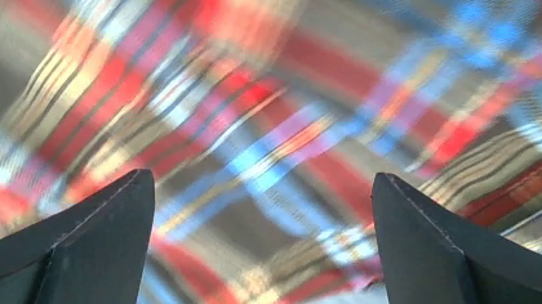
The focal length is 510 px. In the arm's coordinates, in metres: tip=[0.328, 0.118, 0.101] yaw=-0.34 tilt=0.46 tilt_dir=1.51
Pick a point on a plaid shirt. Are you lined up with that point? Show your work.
Plaid shirt: pixel (263, 8)
Spot straight below the gripper: (290, 81)
Gap right in the picture: about -0.012 m
Gap up in the picture: about 0.032 m
Picture right, in the arm's axes = (cos(yaw), sin(yaw)) = (cos(-0.34), sin(-0.34)) = (0.943, -0.333)
Picture up, in the arm's axes = (-sin(yaw), cos(yaw)) = (0.333, 0.943)
Move = gap right * picture right + gap up * picture up = -0.012 * (0.943, -0.333) + 0.032 * (0.333, 0.943) = (-0.001, 0.034) m
Goal = tip + move = (0.328, 0.118) + (-0.001, 0.034) = (0.327, 0.152) m
Length of the move = sqrt((-0.001)^2 + 0.034^2) = 0.034 m
Lined up (within 0.02 m)? 0.034 >= 0.02, so no
